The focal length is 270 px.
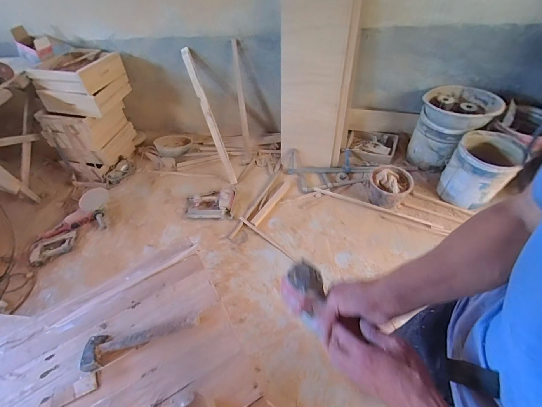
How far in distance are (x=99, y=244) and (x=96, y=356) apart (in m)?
1.007

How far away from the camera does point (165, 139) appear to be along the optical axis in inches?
74.61

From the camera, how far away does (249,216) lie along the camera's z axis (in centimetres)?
162.2

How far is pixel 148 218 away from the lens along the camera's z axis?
1686 millimetres

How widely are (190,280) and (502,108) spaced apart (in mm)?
1653

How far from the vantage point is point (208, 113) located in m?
1.669

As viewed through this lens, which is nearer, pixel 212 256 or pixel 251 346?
pixel 251 346

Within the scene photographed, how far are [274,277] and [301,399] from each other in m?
0.525

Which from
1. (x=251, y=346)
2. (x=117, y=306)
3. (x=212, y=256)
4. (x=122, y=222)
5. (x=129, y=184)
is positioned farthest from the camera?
(x=129, y=184)

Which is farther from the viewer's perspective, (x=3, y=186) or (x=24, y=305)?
(x=3, y=186)

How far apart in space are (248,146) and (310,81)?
65.0 cm

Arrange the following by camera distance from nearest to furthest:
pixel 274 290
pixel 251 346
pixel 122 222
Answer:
pixel 251 346
pixel 274 290
pixel 122 222

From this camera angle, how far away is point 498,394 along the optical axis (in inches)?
12.75

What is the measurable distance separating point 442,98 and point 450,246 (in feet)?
4.612

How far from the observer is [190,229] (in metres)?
1.614

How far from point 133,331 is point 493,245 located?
0.902m

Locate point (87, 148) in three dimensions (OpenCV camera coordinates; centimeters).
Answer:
(-115.4, -34.8, 170.0)

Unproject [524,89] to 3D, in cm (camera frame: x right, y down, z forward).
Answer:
(131.6, -59.0, 140.4)

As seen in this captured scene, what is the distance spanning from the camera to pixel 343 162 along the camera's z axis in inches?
70.02

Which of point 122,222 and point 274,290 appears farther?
point 122,222

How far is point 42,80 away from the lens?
1.441 metres

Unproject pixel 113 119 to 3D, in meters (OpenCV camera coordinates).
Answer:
(-1.046, -0.563, 1.800)

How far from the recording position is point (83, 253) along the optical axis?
5.076 ft
